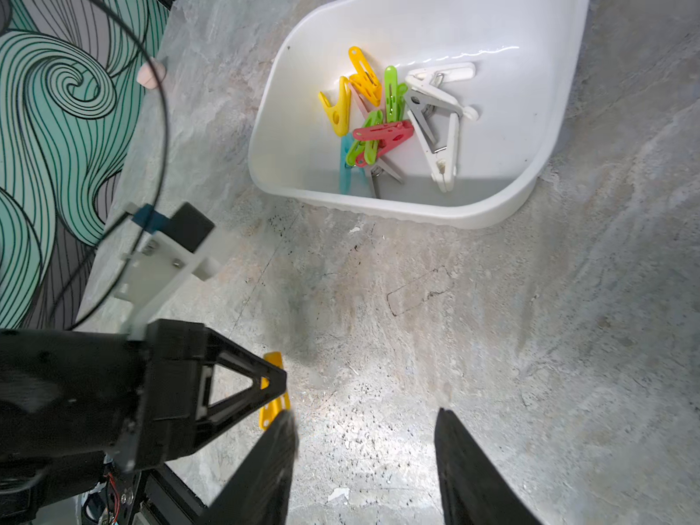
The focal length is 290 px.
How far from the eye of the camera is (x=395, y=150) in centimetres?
26.7

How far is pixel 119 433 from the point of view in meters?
0.153

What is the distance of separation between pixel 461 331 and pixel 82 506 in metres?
0.490

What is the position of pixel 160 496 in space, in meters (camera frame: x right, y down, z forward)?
(-0.211, 0.243, 0.338)

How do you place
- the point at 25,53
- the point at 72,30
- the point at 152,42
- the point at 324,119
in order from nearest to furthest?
the point at 324,119 → the point at 25,53 → the point at 72,30 → the point at 152,42

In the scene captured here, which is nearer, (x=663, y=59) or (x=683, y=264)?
(x=683, y=264)

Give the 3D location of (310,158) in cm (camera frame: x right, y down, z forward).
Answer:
(-4.1, -10.5, 31.9)

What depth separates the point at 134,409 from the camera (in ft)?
0.508

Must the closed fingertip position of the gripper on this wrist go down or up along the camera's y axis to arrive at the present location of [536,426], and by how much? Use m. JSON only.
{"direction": "down", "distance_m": 0.044}

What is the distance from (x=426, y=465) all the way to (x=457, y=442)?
157mm

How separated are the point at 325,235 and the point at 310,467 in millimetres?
190

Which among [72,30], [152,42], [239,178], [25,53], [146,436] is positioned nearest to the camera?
[146,436]

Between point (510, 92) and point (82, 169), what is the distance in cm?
73.3

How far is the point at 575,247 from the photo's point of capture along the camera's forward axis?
0.185 metres

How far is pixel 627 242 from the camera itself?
17.2cm

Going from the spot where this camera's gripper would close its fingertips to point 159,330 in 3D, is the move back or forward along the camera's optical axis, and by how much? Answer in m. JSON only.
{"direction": "forward", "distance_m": 0.059}

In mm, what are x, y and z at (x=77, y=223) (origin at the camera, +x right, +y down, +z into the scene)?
(-526, -70, 585)

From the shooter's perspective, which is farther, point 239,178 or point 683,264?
point 239,178

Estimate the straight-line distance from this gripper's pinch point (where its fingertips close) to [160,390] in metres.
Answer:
0.112

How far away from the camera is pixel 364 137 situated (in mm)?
248

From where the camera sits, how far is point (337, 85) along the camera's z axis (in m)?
0.320

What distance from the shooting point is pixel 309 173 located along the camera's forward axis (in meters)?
0.315

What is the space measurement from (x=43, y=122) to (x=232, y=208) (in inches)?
17.99

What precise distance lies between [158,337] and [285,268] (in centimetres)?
16.1

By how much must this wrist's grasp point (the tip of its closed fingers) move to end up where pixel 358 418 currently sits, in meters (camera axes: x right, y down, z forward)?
(0.004, 0.067, 0.141)

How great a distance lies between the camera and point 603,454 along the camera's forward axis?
0.527 feet

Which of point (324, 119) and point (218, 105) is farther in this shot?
point (218, 105)
